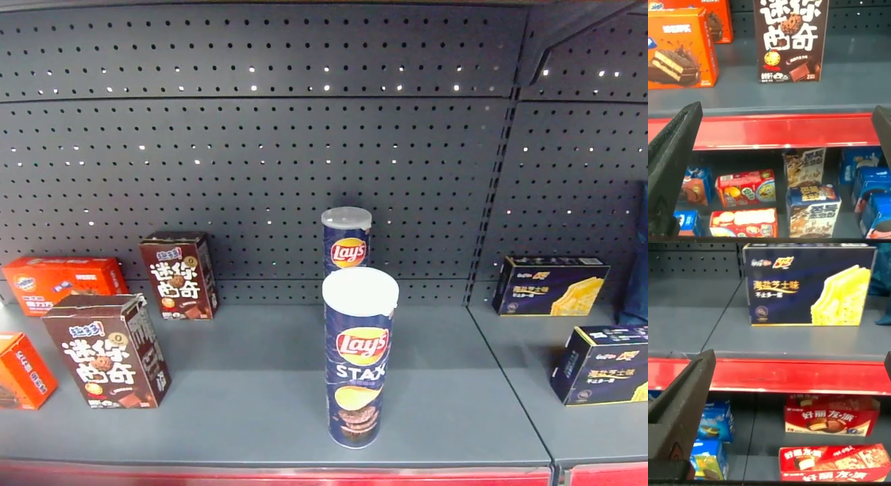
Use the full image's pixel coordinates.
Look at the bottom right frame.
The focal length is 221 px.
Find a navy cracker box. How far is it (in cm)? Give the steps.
Location: (806, 284)
Opposite edges: (746, 284), (868, 284)
Apparent span = 868 - 746 = 122 px
Physical span ~ 16.5 cm
Depth = focal length * physical span / apparent span = 221 * 16.5 / 122 = 29.9 cm
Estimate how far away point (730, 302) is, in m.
0.403
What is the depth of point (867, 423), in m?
0.628
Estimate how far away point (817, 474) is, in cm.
46.7
